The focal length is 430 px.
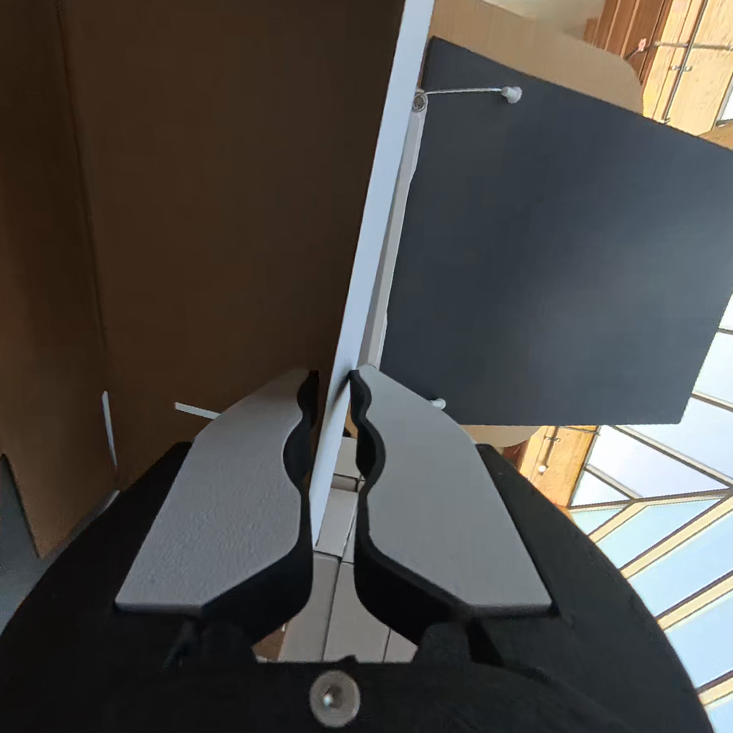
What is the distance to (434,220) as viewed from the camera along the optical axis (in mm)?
351

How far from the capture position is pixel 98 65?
127 millimetres

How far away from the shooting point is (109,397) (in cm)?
17.6

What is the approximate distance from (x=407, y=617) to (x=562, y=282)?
1.346ft

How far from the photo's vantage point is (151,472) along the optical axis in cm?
8.3

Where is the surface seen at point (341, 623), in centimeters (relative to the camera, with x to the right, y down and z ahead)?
(-2.3, 22.5, 36.0)

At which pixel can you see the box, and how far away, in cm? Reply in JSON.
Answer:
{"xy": [98, 162], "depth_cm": 13.8}

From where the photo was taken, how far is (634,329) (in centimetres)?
48.0

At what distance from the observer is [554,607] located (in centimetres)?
6.3

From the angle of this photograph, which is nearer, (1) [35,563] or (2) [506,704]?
(2) [506,704]

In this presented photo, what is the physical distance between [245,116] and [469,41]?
27.9 cm

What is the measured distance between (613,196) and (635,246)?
5.9 centimetres

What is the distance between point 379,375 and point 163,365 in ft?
0.310

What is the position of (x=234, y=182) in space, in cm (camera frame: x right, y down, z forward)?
(-4.1, -5.5, 13.3)

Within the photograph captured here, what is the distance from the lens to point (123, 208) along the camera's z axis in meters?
0.143

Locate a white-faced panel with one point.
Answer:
[381,195]

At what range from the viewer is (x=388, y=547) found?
70mm
